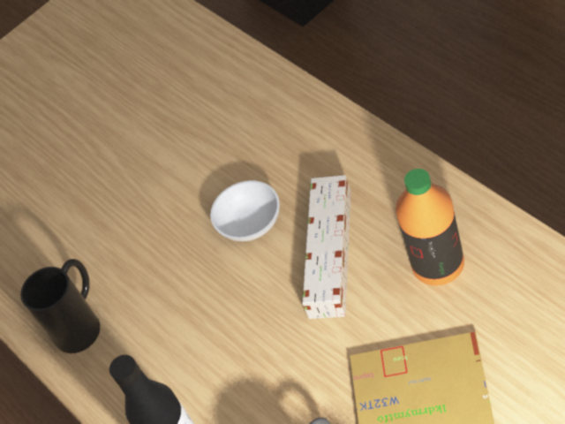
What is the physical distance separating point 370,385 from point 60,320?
1.331 ft

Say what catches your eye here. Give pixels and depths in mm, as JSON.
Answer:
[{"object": "box", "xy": [327, 247], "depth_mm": 1551}, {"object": "bowl", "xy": [245, 210], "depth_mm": 1665}]

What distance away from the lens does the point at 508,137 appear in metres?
2.415

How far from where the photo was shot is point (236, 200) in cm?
166.8

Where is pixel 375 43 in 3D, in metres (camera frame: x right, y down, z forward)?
(0.206, -0.372, 2.653)

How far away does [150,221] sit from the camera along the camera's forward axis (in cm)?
170.0

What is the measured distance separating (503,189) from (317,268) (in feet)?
2.966

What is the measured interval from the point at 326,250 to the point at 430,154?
22.1 cm

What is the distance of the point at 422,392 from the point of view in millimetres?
1427

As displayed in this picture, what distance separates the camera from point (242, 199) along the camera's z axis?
5.476 feet

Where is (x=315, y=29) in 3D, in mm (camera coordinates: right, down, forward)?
(75, -414, 2723)

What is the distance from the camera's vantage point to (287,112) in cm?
175.9

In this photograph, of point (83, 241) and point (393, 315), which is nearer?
point (393, 315)

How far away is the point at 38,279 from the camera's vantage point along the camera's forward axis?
155.9 centimetres

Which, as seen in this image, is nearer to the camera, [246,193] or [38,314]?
[38,314]

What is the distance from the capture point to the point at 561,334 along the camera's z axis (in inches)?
56.89

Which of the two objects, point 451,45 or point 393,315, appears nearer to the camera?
point 393,315

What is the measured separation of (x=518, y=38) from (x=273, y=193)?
111.3 cm
